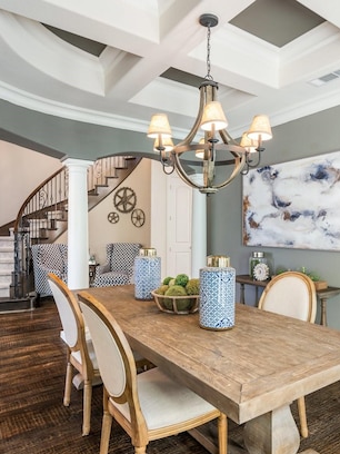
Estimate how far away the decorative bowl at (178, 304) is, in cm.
194.4
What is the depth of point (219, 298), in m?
1.644
